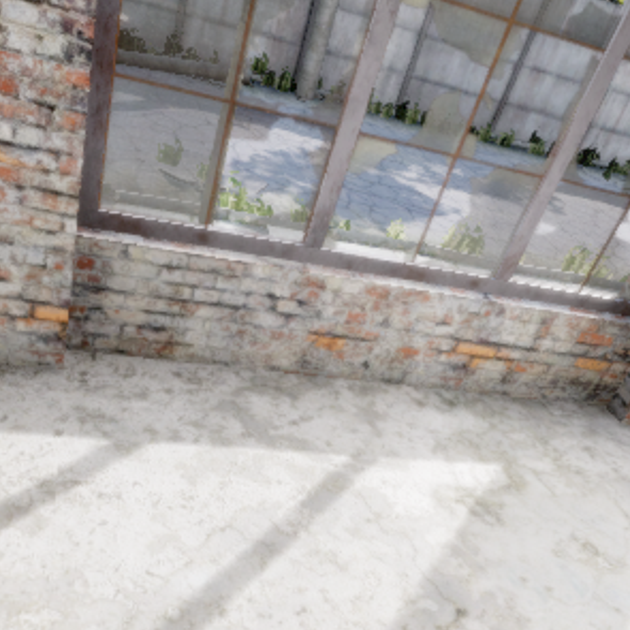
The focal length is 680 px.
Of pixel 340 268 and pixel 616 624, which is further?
pixel 340 268

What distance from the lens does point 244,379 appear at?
412cm

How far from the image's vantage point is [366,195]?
40.3ft

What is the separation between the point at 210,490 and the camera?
3.20 meters

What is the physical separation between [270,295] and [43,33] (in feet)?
5.59

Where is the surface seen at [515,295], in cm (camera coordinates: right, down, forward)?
(130, -9, 460)

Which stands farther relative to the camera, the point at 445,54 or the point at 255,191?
the point at 445,54

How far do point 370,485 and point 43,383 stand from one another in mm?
1816

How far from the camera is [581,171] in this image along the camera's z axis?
19.9 m

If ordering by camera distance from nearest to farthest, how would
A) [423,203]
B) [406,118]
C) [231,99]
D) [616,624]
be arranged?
[616,624]
[231,99]
[423,203]
[406,118]

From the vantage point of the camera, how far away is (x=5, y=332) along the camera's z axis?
3495 millimetres

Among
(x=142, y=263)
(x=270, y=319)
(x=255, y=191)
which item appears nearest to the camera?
(x=142, y=263)

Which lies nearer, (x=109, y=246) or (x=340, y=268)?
(x=109, y=246)

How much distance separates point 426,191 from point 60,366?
10.8m

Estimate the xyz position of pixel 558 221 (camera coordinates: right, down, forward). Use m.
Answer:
(4.93, -1.78, 14.62)

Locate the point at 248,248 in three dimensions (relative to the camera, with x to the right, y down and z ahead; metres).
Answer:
(-0.38, -0.34, 3.96)

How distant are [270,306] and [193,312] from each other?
448 mm

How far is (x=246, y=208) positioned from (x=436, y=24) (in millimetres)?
11138

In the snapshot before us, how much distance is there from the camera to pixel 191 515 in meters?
3.02

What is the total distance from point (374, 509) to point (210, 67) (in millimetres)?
14317

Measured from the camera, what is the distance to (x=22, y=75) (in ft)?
9.72

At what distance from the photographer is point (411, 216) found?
12.0 meters

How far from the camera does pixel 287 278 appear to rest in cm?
398
